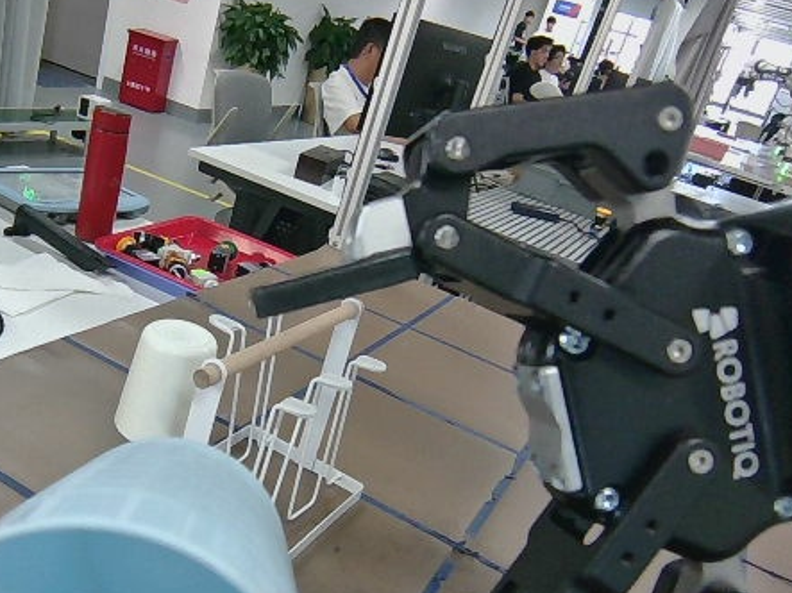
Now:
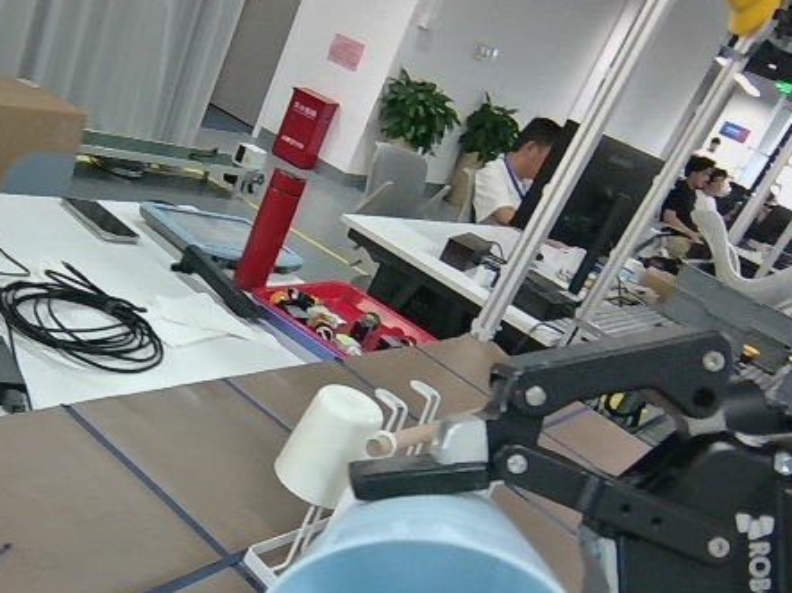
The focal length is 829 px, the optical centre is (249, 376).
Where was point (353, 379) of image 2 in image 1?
[201, 311]
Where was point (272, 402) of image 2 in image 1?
[119, 352]
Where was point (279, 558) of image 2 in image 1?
hidden
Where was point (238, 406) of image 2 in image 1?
[82, 363]
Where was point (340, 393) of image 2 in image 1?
[166, 328]
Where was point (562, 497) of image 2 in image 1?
moved
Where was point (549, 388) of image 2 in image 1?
moved
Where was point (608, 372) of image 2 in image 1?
moved
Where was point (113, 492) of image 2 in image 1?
out of view
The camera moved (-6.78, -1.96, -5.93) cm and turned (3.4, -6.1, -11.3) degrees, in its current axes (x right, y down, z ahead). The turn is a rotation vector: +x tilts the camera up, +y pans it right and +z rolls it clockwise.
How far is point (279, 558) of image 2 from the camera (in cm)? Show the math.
Same point in image 1: hidden, so can't triangulate
Estimated depth ≈ 72.8 cm
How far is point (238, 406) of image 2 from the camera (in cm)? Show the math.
Same point in image 1: (82, 363)
Lens distortion: small
Without the rotation = (82, 363) rotated by (-3.4, 6.1, 11.3) degrees = (173, 388)
Shift in x = 173 - 238 = -65 px
Pixels from centre = 173 - 249 = -76 px
Depth = (focal length * move right - pixels from centre * move ahead) / shift = (829 * (-6.78) - (-76) * (-5.93)) / (-65) = (-5620.62 - 450.68) / (-65) = -6071.3 / (-65) = 93.4 cm
